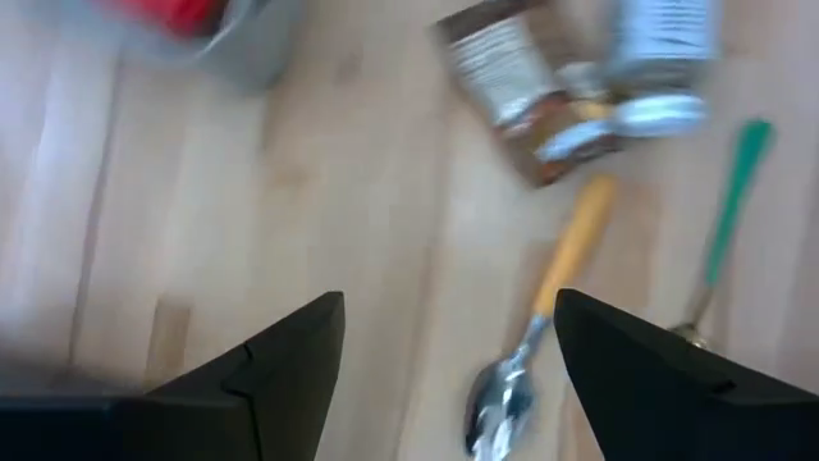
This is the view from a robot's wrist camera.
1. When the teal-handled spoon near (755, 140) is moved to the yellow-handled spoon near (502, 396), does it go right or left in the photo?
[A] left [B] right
A
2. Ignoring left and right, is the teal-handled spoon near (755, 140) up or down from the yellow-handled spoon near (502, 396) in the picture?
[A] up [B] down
A
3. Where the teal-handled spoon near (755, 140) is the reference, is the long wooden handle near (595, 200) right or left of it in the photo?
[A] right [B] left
B
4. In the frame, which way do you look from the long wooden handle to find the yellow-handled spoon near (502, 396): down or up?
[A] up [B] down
B
